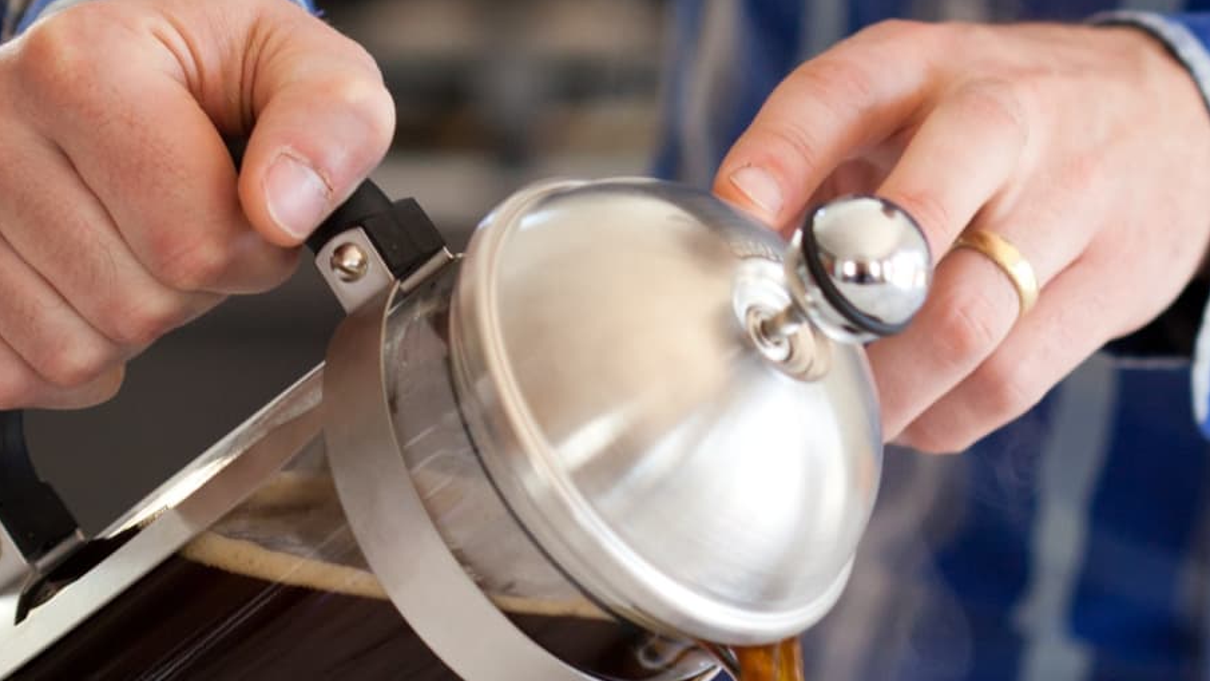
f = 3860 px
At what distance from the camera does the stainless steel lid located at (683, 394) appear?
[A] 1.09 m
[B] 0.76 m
B
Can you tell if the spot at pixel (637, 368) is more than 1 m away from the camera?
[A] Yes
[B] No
B
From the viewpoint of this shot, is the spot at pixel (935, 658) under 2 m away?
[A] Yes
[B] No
A
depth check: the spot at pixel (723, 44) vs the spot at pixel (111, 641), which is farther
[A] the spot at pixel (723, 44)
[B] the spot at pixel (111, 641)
A
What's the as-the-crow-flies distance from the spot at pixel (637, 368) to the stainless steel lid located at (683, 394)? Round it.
0.01 m
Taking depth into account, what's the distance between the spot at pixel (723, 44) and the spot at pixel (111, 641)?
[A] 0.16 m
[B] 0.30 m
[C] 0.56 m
C
